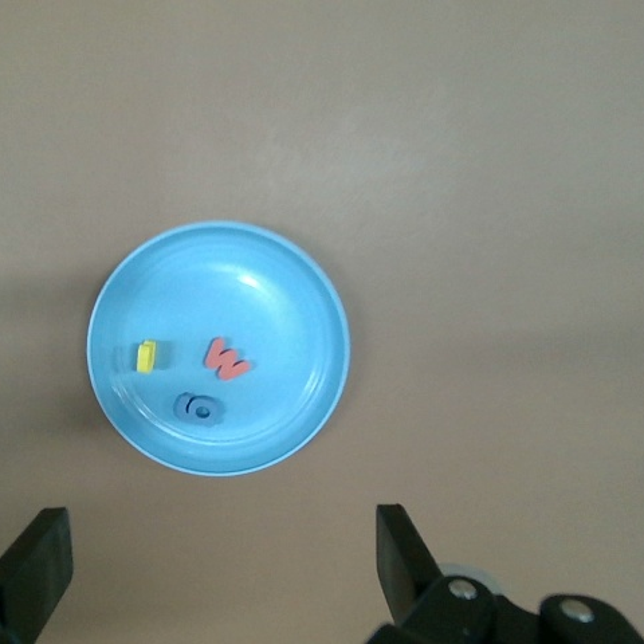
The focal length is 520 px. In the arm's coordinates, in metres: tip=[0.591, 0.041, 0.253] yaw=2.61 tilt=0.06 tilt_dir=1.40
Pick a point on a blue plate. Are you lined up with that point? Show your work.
Blue plate: at (269, 283)
Spot straight below the gripper: (235, 346)
Gap right in the image ≈ 0.027 m
Gap up in the image ≈ 0.048 m
Image right, in the arm's axes = (cos(yaw), sin(yaw)) = (cos(2.61), sin(2.61)) = (-0.862, 0.507)
Image up, in the arm's axes = (-sin(yaw), cos(yaw)) = (-0.507, -0.862)
Move = gap right × image right + gap up × image up = 0.027 × (-0.862, 0.507) + 0.048 × (-0.507, -0.862) = (-0.048, -0.028) m
New position = tip + move = (0.591, 0.041) + (-0.048, -0.028) = (0.543, 0.013) m
Distance to move = √((-0.048)² + (-0.028)²) = 0.056 m
Lined up (within 0.02 m)? 0.056 ≥ 0.02, so no
